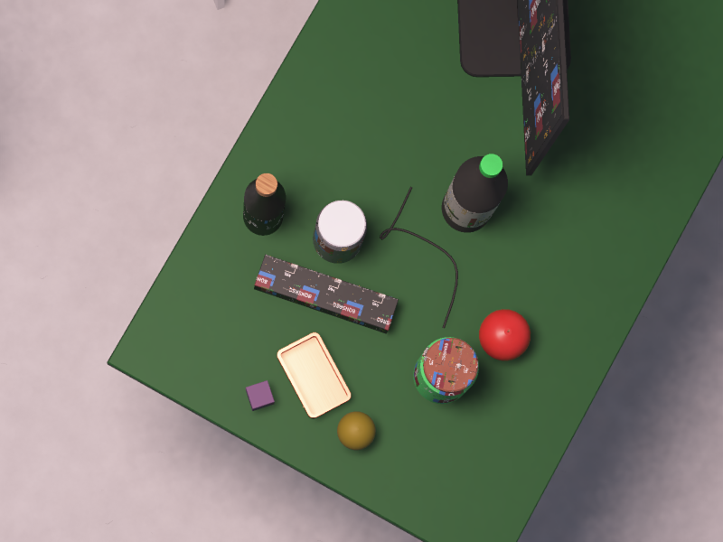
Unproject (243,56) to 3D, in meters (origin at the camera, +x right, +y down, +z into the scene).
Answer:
(-0.217, -0.395, 3.910)

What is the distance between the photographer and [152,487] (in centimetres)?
376.6

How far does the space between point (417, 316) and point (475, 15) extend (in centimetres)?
47.3

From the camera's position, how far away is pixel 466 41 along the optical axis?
3.239m

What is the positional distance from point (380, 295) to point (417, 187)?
18.7cm

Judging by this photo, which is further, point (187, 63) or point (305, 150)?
point (187, 63)

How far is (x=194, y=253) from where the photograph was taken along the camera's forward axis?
10.387ft

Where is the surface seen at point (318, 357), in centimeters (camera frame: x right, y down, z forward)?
(-6.4, 12.8, 314.9)

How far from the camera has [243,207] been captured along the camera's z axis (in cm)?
311.6

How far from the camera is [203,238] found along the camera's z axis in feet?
10.402

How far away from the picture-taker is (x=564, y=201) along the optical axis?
10.553 feet

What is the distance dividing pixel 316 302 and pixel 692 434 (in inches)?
39.83

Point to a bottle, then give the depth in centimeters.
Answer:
(264,205), 301.2 centimeters

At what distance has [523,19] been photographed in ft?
10.242

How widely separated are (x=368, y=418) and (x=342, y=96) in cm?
49.8

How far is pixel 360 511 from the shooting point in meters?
3.783

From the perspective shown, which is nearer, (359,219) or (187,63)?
(359,219)

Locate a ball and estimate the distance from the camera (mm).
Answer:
(356,430), 3080 mm
